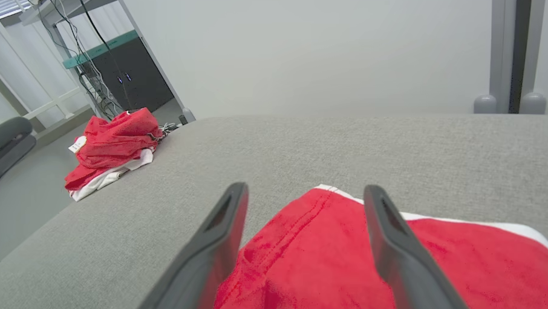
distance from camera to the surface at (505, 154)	22.8 cm
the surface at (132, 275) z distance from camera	28.0 cm
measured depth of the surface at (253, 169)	35.3 cm
